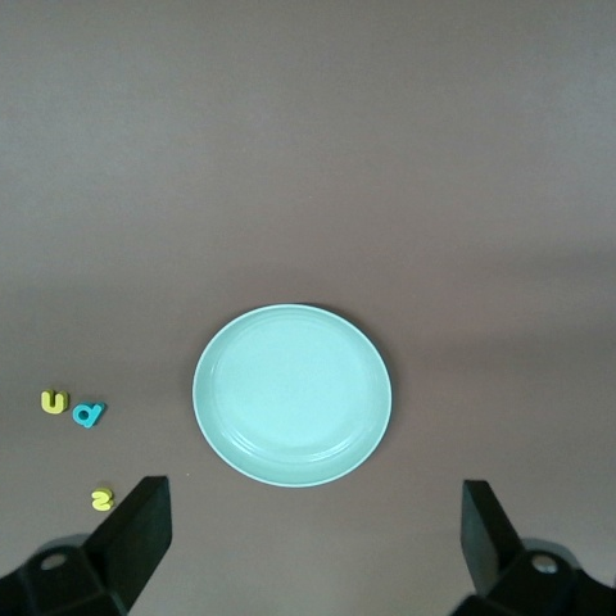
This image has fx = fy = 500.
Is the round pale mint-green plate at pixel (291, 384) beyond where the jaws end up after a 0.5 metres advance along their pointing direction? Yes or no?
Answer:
no
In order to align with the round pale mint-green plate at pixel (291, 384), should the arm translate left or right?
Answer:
Easy: left.
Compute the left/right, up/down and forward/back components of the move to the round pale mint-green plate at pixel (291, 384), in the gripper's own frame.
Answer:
It's 0.050 metres left, 0.057 metres down and 0.346 metres forward.
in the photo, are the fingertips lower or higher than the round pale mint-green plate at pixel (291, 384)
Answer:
The fingertips are lower in the photo.
